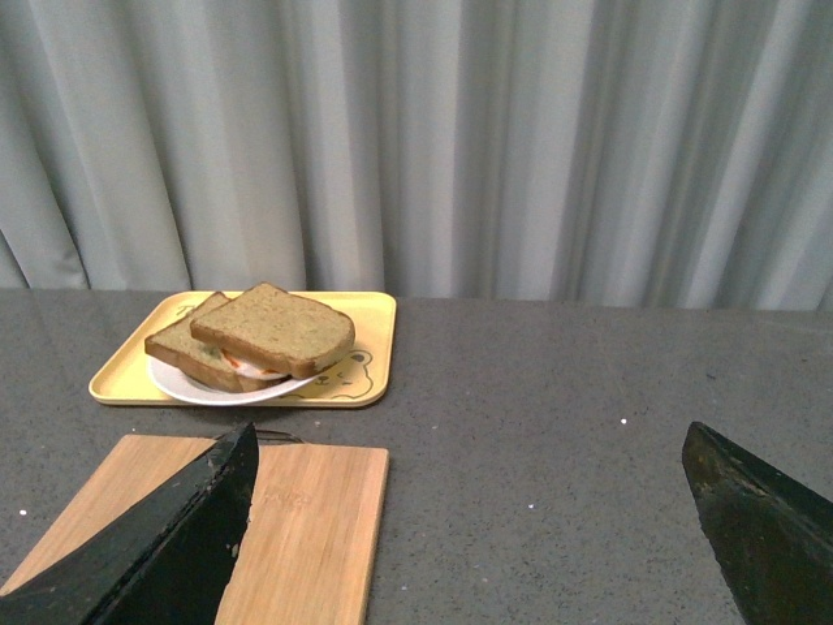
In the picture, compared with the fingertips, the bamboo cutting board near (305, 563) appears lower.
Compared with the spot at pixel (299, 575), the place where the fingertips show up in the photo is higher.
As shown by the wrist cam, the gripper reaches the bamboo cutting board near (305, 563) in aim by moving down.
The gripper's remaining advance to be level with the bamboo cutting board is 14.8 cm.
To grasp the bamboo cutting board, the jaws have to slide left.
